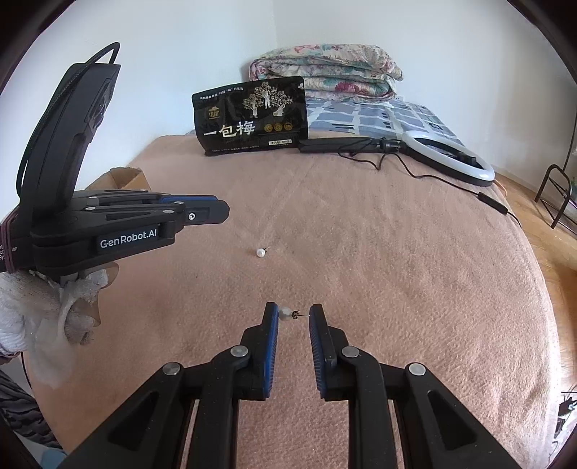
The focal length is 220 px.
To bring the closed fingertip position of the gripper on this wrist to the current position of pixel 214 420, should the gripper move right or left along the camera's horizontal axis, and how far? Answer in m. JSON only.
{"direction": "left", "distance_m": 0.021}

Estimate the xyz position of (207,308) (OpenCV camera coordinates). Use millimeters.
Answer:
(-75, 53, 189)

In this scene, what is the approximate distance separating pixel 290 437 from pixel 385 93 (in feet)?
3.890

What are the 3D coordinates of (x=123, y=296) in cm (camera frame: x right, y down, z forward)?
(-19.4, 5.3, 20.1)

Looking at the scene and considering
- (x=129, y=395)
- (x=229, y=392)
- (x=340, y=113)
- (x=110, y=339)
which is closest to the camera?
(x=229, y=392)

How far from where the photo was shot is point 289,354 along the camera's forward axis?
159 mm

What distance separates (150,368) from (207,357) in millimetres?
60

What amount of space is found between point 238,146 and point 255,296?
1.160 feet

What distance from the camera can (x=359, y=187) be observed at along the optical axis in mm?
309

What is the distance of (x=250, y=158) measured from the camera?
0.404 metres

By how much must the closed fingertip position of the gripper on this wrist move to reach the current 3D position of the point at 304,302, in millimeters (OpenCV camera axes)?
(12, 8, 59)

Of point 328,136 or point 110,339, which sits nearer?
point 110,339

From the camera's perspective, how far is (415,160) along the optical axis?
379 millimetres

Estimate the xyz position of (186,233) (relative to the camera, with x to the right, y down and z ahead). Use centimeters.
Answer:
(-13.3, -2.2, 26.3)

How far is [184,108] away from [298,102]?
1.852ft

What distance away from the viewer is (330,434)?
114 mm

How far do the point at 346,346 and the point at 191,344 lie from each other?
0.142 meters

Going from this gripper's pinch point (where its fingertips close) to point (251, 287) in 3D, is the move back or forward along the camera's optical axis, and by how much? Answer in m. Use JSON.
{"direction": "forward", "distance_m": 0.074}

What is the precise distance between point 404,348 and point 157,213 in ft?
0.651

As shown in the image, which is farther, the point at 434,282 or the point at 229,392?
the point at 434,282

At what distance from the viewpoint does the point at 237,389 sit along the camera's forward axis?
2.45 inches

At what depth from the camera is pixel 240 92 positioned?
0.351m

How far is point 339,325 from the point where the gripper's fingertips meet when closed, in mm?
63

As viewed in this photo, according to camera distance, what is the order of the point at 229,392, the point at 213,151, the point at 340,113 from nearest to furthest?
the point at 229,392, the point at 213,151, the point at 340,113

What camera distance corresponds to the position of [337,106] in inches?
30.72

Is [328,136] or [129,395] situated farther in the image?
[328,136]

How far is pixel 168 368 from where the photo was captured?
6.2 centimetres
